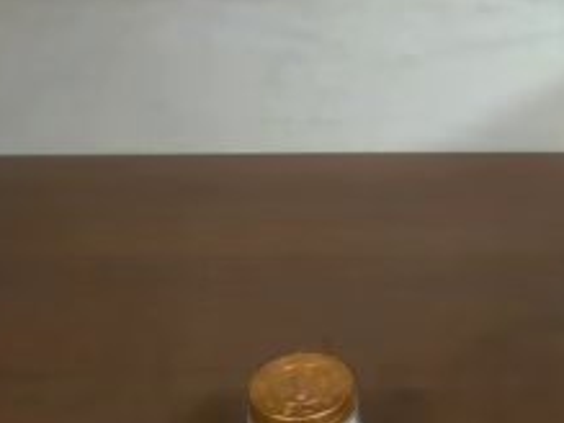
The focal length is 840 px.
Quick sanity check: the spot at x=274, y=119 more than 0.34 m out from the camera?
Yep.
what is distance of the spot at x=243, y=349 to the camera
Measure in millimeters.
The camera is 420 mm from the spot at x=243, y=349.
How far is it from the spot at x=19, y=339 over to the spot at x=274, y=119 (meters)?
My estimate is 0.262 m.
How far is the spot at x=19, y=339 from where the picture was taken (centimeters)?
44.5 cm from the camera.
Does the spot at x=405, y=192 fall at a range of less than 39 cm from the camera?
Nope.
